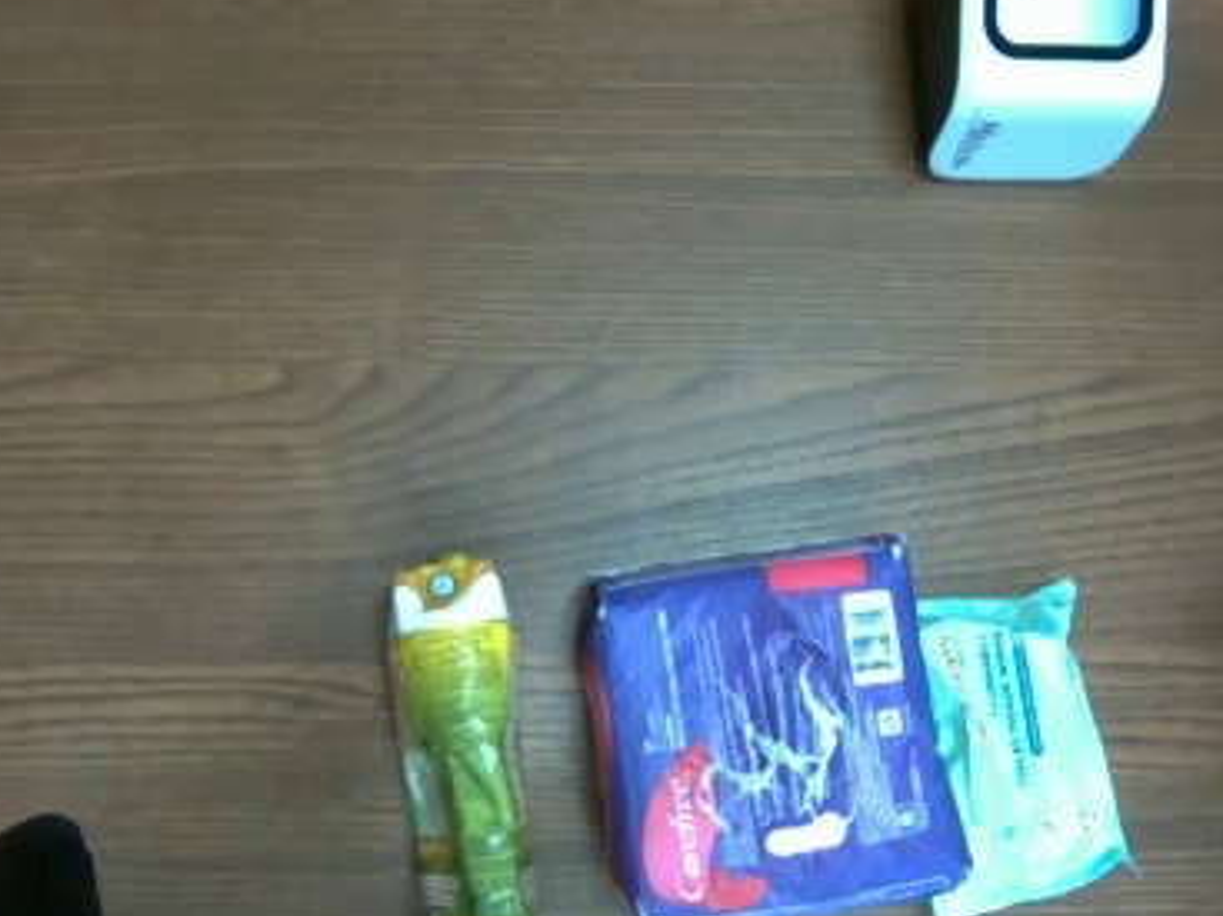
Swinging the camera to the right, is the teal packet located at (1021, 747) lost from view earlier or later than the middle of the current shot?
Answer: later
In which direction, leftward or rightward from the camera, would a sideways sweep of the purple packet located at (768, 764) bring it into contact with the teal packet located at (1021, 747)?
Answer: rightward
